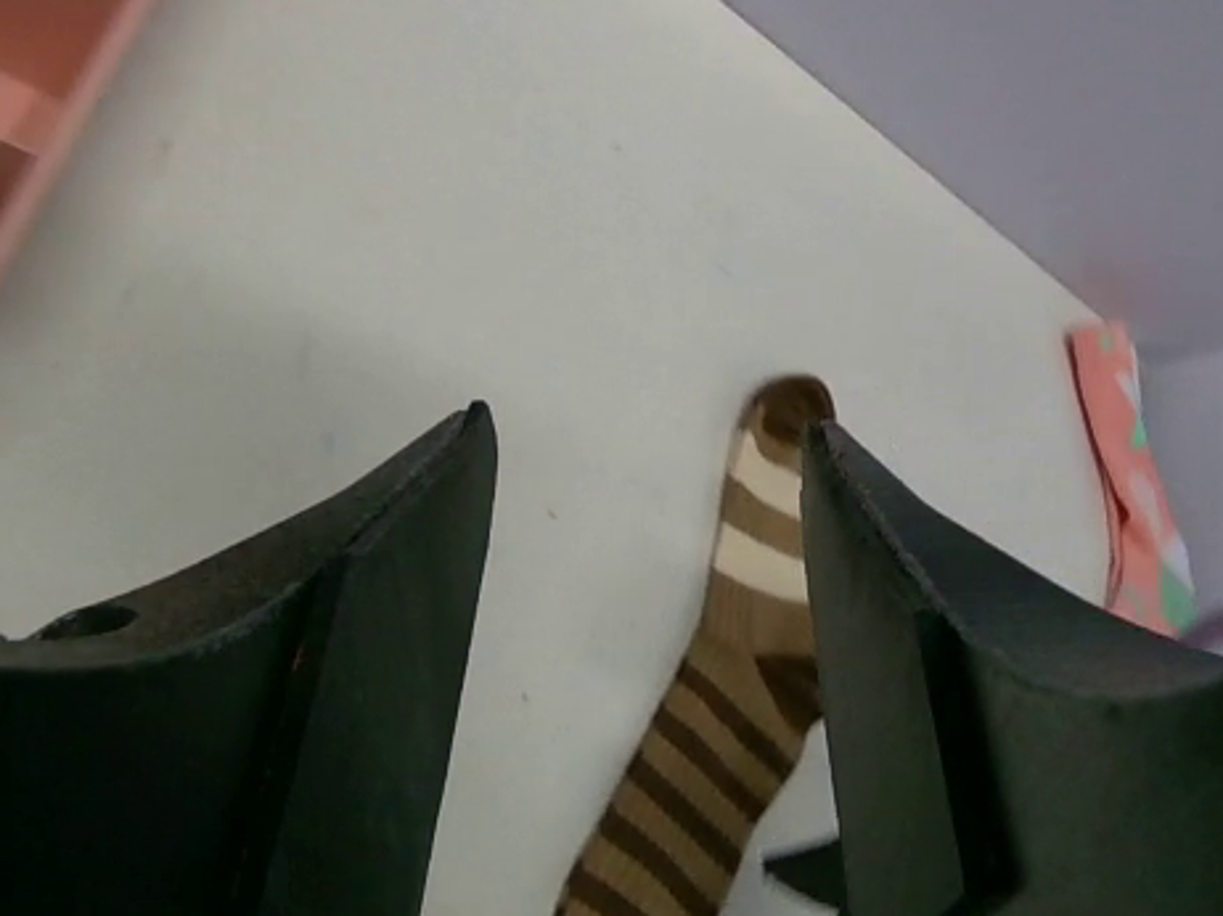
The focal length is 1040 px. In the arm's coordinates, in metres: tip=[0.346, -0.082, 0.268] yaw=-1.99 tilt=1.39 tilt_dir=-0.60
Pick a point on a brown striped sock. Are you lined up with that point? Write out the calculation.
Brown striped sock: pixel (718, 753)
Where the gripper would land, going straight down: (82, 615)
Offset right in the image ≈ 0.275 m
Offset up in the image ≈ -0.028 m
Image right, in the arm's axes = (cos(yaw), sin(yaw)) = (cos(-1.99), sin(-1.99)) = (-0.407, -0.913)
Image up, in the arm's axes = (-sin(yaw), cos(yaw)) = (0.913, -0.407)
Move = offset right × image right + offset up × image up = 0.275 × (-0.407, -0.913) + (-0.028) × (0.913, -0.407) = (-0.137, -0.240) m
Target = tip + move = (0.346, -0.082) + (-0.137, -0.240) = (0.209, -0.322) m
Distance to move = √((-0.137)² + (-0.240)²) = 0.276 m
Lined up (within 0.02 m)? 0.276 ≥ 0.02, so no
